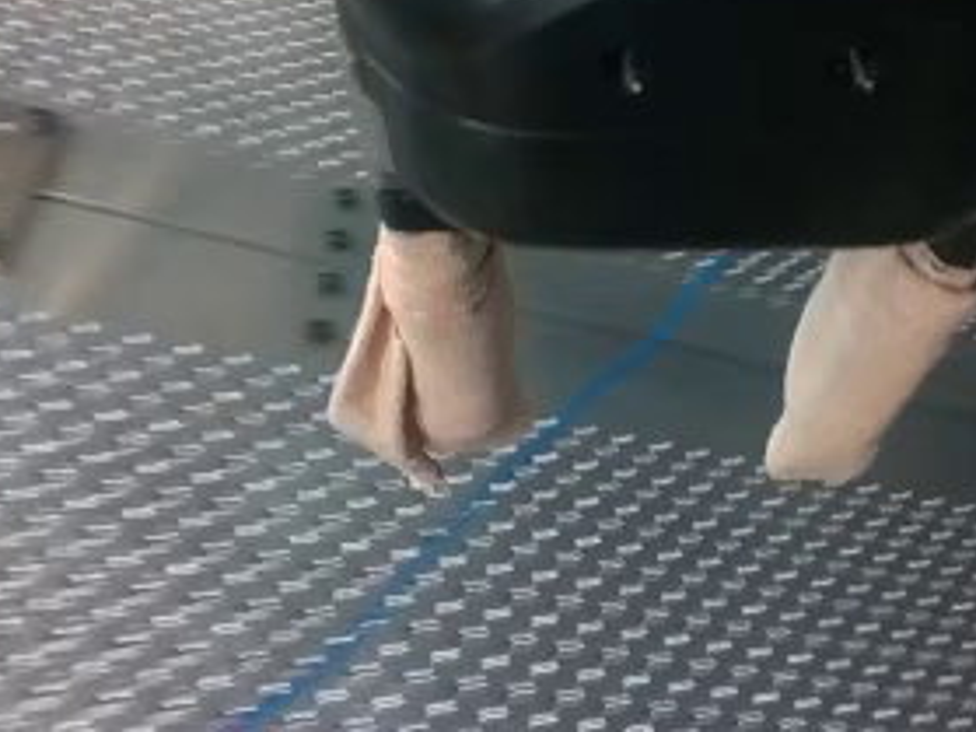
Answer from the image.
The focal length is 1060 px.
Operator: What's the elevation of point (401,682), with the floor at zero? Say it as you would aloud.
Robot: Zero centimetres
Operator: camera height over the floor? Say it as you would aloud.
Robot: Thirty-seven centimetres
